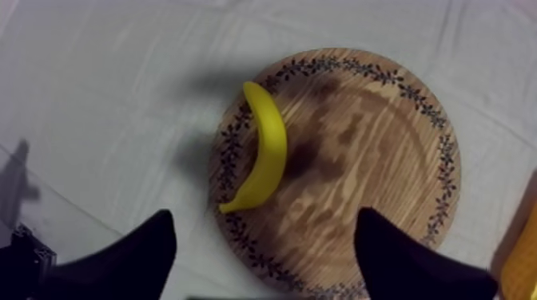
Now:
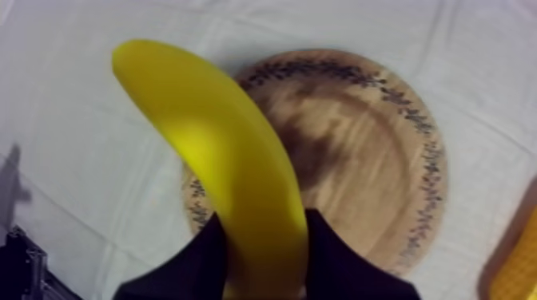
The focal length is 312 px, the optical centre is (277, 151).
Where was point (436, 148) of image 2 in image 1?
[450, 140]
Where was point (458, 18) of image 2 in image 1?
[464, 23]
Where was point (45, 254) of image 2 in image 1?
[54, 253]
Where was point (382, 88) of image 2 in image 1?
[400, 86]
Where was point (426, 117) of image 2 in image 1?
[440, 112]
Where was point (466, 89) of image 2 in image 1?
[473, 87]
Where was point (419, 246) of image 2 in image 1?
[437, 233]
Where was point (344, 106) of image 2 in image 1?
[366, 101]
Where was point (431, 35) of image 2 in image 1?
[441, 38]
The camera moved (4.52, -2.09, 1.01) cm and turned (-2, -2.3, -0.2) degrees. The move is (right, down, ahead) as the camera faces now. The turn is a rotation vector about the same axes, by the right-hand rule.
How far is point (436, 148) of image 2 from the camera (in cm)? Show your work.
In image 1: (450, 140)
Lens distortion: too large to triangulate
Depth by eye ≈ 32.2 cm
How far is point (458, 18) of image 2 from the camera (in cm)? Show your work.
In image 1: (464, 23)
Lens distortion: too large to triangulate
Depth by eye ≈ 32.9 cm
